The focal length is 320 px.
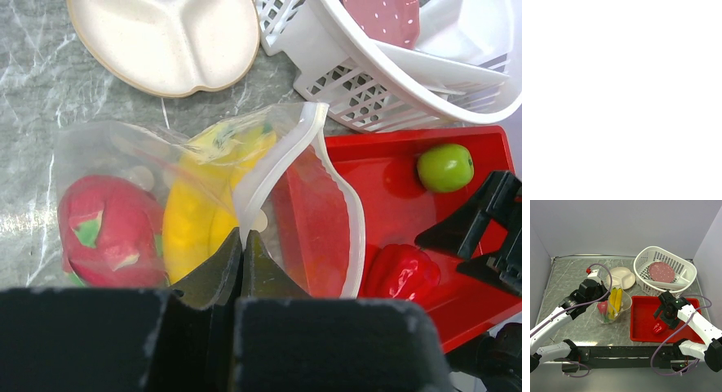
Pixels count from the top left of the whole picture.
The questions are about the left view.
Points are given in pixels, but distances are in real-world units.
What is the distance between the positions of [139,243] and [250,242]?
16.1 centimetres

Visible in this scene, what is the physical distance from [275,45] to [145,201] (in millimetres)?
265

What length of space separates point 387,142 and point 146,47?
31.3 cm

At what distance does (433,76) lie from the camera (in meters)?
0.356

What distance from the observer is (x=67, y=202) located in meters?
0.252

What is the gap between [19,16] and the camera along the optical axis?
32.4cm

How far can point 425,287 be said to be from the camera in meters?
0.421

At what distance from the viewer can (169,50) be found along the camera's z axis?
36.2cm

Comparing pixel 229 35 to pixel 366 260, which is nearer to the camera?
pixel 229 35

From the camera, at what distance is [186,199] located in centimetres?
23.7

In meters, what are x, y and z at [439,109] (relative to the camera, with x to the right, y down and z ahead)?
(0.195, -0.095, 0.342)

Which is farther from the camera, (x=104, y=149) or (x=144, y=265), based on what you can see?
(x=104, y=149)

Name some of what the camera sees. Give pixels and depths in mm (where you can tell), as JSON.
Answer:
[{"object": "banana", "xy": [205, 205]}, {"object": "green apple", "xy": [446, 167], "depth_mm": 473}, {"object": "zip-top bag", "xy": [123, 156], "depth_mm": 323}, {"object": "zipper", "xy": [357, 230]}, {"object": "red toy pepper", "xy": [401, 272], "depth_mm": 419}, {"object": "dragon fruit", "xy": [110, 233], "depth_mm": 245}]

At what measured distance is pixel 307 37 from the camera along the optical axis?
35.2 cm

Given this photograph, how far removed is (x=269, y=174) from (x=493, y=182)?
0.994 ft

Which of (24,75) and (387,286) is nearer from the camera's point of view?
(24,75)

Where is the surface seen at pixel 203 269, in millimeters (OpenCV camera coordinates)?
(-17, 21, 94)

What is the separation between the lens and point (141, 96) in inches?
14.35
